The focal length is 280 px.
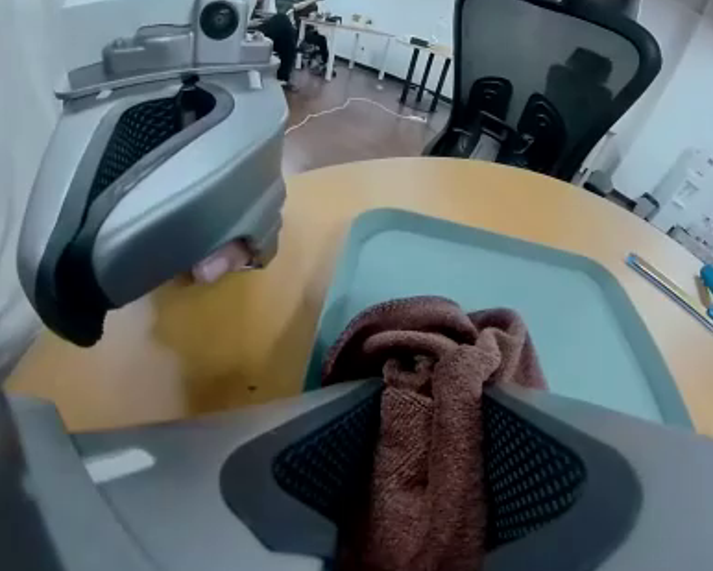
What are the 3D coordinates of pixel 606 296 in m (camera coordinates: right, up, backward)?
(0.220, -0.017, -0.186)

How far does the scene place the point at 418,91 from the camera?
10.597ft

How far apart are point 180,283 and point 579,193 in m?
0.511

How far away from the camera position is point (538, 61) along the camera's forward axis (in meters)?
0.420

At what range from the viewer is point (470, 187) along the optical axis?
0.917 ft

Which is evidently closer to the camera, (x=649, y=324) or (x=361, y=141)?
(x=649, y=324)

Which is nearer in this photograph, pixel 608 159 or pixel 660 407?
pixel 660 407

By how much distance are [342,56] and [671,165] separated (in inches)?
204.27

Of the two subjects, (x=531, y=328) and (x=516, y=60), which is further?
(x=516, y=60)

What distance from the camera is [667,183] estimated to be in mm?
1825

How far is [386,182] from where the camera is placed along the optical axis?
25.8cm

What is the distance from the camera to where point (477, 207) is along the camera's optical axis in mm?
254

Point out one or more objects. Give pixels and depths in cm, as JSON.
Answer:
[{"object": "cloth", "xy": [425, 394], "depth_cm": 10.2}]

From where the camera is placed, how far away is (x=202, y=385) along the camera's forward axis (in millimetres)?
127

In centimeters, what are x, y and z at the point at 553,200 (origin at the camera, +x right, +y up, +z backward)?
(26.0, 11.2, -30.1)

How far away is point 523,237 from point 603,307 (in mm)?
100

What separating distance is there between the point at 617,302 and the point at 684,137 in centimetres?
396.5

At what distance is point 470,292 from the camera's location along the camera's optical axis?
0.177 meters
